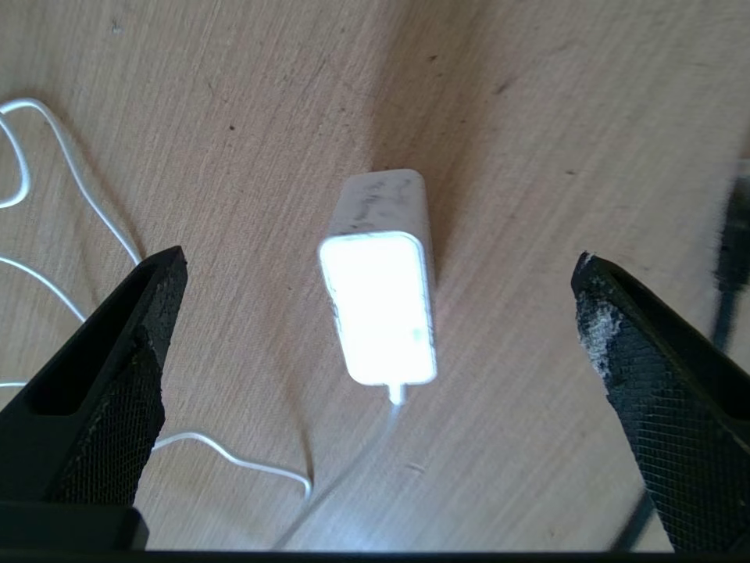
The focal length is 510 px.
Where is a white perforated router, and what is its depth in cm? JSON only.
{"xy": [377, 243], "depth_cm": 13.7}
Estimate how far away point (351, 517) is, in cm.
24.2
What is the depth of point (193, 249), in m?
0.220
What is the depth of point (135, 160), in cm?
21.5
